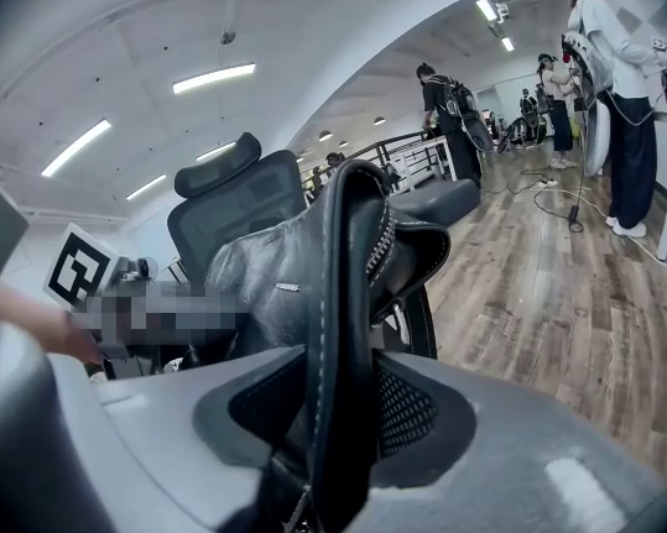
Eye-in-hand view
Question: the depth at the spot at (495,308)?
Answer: 660 millimeters

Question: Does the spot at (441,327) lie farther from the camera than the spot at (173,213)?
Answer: yes

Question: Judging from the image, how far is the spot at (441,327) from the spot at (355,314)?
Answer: 843 millimeters

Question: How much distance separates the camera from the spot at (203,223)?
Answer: 544 millimeters

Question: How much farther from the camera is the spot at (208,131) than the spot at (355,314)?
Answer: 3343 millimeters

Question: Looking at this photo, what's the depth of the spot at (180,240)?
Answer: 530 millimeters

